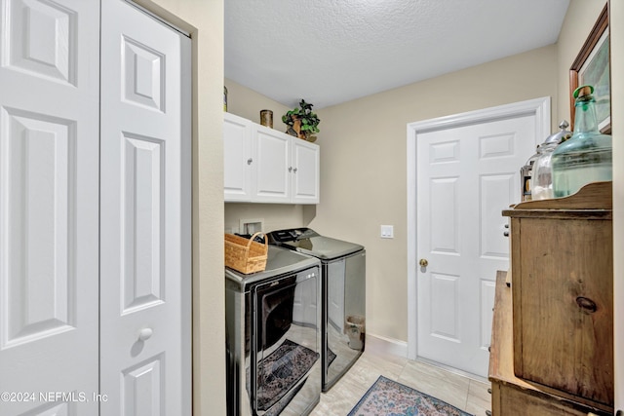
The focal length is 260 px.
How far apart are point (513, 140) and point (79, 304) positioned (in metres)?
2.59

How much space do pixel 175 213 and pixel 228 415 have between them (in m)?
1.16

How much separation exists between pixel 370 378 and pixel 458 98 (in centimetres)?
235

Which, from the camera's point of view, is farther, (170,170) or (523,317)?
(170,170)

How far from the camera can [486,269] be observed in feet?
6.64

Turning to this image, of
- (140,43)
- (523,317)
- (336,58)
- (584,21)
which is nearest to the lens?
(523,317)

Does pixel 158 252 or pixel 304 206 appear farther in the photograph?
pixel 304 206

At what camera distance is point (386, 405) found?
5.89 feet

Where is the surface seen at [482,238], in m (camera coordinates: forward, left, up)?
(2.04, -1.33, -0.24)

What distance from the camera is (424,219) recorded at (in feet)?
7.48

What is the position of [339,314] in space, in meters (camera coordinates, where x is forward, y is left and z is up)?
(2.10, -0.22, -0.86)

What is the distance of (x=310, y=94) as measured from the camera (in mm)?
2506

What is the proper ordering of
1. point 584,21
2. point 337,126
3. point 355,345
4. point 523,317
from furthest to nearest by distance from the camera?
1. point 337,126
2. point 355,345
3. point 584,21
4. point 523,317

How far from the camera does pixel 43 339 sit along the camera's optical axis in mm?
737

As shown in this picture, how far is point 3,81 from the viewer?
26.5 inches

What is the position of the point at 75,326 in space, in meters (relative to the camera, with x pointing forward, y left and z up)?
(0.79, 0.72, -0.36)

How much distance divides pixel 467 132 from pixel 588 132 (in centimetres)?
157

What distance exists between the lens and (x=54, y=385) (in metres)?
0.76

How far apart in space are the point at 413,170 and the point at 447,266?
86 cm

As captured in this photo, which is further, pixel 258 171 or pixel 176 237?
pixel 258 171

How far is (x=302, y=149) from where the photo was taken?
2.54 meters

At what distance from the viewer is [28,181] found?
0.72m

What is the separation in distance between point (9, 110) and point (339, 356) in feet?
7.44
